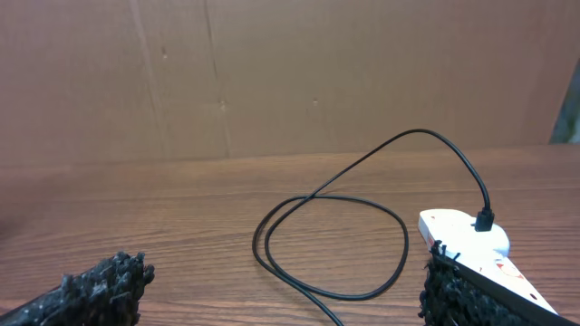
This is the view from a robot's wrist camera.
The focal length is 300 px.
- How far left or right of the fingertips is the socket strip at (467, 233) (m)? Format: JSON Count left as positive.
- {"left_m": -0.180}
- How far must I push the gripper forward so the fingertips line up with the socket strip at (467, 233) (m)? Format: JSON
- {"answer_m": 0.167}
- Depth of the plug at (484, 218) from the viewer (m)? Format: JSON
- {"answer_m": 0.287}
- In the left-right direction, how far is the plug at (484, 218) from the fingers (m)? Format: JSON Use signs: + is left.
- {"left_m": -0.193}
